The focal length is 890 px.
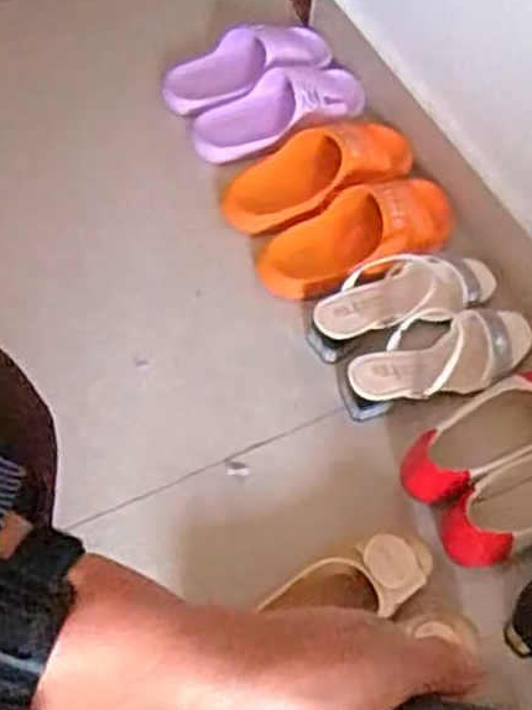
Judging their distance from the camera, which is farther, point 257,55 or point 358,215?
point 257,55

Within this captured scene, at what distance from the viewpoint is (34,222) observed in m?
1.072

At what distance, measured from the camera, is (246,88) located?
1136 millimetres

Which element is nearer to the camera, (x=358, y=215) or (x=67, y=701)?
(x=67, y=701)

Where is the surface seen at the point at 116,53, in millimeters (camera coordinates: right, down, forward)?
(-227, -457, 1335)

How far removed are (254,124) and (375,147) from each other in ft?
0.522

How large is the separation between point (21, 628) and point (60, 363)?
65.5cm

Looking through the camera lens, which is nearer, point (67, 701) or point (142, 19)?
point (67, 701)

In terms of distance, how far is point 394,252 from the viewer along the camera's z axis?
99.1 cm

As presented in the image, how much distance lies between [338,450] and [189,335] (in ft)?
0.694

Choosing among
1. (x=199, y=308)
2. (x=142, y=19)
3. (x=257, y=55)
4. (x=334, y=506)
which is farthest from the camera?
(x=142, y=19)

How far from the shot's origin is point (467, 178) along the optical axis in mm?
1135

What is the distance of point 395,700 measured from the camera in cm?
32.7

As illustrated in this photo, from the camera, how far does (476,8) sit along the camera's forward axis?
3.640 feet

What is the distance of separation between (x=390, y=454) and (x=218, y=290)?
0.912 ft

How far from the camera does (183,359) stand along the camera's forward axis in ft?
3.218

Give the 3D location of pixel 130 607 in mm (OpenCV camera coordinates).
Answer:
(-48, 90, 330)

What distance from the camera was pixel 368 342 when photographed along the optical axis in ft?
3.184

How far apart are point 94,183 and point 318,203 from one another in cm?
27.8

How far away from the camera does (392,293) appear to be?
100.6 cm

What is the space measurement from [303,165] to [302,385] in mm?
285

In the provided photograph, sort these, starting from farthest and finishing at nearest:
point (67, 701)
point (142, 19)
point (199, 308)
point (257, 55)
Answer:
point (142, 19) > point (257, 55) > point (199, 308) > point (67, 701)

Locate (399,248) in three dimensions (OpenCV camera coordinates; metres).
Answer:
(0.149, -0.120, 0.992)
